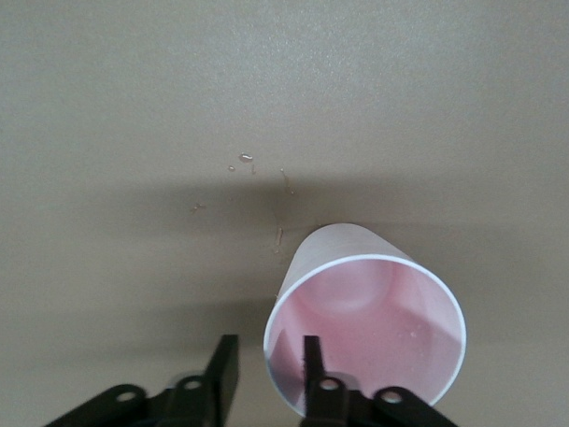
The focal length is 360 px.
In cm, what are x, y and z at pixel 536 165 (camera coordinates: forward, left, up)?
(19.7, -14.0, 2.7)

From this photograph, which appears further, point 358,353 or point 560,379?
point 560,379

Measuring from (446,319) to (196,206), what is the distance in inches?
5.48

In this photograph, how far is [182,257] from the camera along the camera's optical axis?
214mm

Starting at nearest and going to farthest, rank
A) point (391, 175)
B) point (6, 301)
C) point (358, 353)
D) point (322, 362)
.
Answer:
1. point (322, 362)
2. point (358, 353)
3. point (391, 175)
4. point (6, 301)

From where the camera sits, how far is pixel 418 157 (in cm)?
19.7

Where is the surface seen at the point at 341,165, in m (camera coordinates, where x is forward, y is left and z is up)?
(0.199, -0.031, 0.026)

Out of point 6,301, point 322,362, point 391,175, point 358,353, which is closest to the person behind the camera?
point 322,362

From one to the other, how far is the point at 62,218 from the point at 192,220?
7.5 centimetres

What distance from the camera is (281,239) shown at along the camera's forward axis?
21.0 centimetres

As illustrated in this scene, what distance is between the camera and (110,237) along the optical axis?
212 mm

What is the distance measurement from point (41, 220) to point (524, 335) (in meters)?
0.301

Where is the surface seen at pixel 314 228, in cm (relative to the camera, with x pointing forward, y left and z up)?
(20.8, -1.7, -0.9)

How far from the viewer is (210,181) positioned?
7.99 inches

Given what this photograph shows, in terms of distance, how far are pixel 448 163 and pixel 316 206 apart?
76 millimetres

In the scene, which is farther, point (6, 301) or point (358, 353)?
point (6, 301)

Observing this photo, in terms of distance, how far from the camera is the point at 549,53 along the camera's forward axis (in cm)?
18.4

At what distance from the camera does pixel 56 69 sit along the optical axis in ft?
0.625

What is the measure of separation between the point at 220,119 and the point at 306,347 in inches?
4.86

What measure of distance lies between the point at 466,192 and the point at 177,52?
0.173 m

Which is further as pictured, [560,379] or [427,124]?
[560,379]

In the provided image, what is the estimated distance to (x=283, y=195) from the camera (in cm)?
20.4

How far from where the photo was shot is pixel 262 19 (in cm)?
18.3
